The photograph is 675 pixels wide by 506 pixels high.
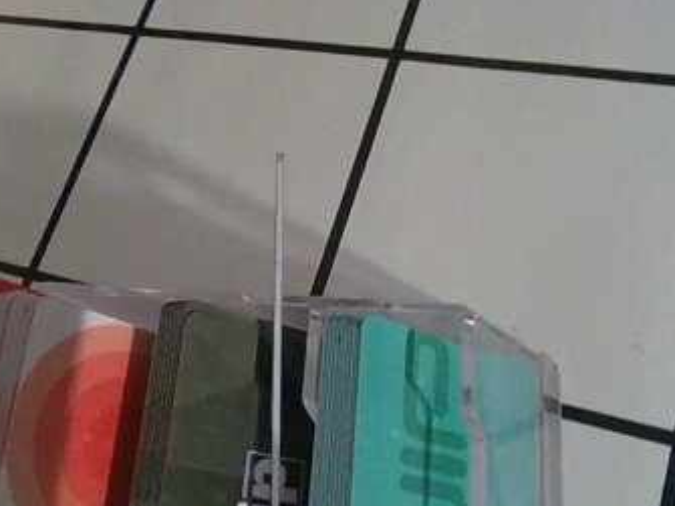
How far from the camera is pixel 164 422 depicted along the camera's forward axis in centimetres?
16.3

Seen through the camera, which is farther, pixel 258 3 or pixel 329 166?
pixel 258 3

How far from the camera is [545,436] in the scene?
19.6 centimetres

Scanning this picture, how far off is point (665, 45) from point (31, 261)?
0.21m

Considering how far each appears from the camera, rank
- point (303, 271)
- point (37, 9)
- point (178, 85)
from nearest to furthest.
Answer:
point (303, 271), point (178, 85), point (37, 9)

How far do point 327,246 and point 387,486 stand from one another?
3.65 inches

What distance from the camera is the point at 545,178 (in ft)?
0.76

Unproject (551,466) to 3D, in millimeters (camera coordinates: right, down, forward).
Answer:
(51, 52, 196)

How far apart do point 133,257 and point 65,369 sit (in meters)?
0.10

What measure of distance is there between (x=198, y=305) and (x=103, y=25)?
0.17 metres

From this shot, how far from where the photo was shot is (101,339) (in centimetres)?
16.8

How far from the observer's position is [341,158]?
251 millimetres

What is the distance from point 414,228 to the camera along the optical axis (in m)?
0.23

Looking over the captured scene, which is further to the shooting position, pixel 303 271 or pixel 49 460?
pixel 303 271

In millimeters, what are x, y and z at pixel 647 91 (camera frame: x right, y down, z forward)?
(87, -45, 236)

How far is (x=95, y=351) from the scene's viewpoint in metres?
0.17

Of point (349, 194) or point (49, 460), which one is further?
point (349, 194)

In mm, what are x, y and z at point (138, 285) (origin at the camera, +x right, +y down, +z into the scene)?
(-64, 10, 250)

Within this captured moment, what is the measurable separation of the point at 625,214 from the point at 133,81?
170 millimetres

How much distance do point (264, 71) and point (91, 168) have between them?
69 millimetres

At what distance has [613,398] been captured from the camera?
20.5 cm

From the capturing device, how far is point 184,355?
0.556 feet

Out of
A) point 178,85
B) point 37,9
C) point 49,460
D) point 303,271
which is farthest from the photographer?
point 37,9
